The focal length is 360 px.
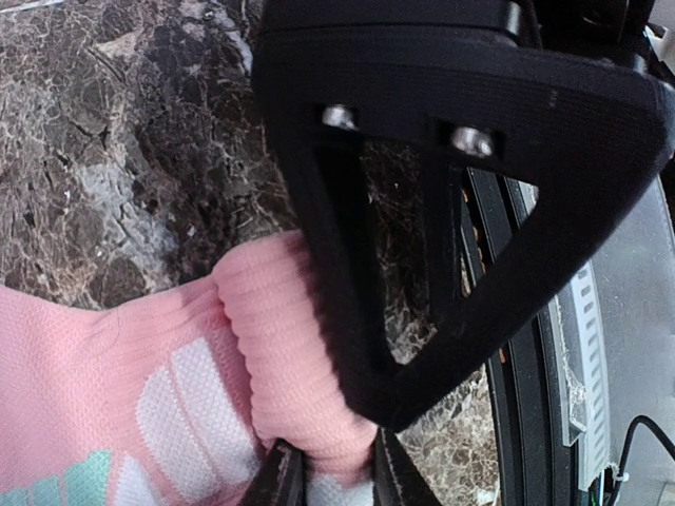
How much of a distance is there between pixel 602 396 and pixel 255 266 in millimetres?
253

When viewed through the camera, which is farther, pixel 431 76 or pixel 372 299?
pixel 372 299

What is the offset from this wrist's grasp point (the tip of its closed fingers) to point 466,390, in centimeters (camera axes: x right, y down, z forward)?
(5.5, 0.2, 4.3)

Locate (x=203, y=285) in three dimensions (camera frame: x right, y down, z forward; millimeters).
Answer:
(-35, 9, 97)

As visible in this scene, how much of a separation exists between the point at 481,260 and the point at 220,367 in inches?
4.88

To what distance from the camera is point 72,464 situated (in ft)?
0.206

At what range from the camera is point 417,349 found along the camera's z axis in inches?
5.03

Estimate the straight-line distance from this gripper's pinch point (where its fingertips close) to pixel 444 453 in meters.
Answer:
0.061

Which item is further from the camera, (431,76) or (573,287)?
(573,287)

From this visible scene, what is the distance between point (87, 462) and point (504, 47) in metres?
0.114

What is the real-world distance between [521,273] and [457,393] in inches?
4.24

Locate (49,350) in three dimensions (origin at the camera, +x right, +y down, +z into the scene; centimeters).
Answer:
(-7.1, 2.4, 7.0)

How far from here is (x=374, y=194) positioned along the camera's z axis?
0.132 meters

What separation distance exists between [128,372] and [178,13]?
0.419 ft

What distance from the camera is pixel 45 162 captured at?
83mm

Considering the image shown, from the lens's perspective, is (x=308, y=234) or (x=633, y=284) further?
(x=633, y=284)

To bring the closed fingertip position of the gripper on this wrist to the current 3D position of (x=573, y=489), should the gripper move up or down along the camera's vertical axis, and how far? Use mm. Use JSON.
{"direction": "down", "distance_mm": 101}

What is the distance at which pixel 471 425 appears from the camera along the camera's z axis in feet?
0.439

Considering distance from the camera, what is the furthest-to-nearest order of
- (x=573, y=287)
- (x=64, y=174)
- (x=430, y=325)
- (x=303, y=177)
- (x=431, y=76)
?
(x=573, y=287) > (x=430, y=325) > (x=64, y=174) > (x=303, y=177) > (x=431, y=76)

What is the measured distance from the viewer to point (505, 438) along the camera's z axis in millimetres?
142

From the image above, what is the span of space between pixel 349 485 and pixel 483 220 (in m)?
0.128

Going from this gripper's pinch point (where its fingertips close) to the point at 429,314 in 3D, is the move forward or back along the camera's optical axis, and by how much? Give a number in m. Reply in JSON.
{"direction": "forward", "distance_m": 0.039}

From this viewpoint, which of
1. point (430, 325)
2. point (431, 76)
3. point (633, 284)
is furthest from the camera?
point (633, 284)

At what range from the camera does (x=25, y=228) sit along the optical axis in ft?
0.257

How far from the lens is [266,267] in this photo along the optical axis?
7.7 centimetres

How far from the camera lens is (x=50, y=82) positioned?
3.38 inches

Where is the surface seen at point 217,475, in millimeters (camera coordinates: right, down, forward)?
(-31, 62, 86)
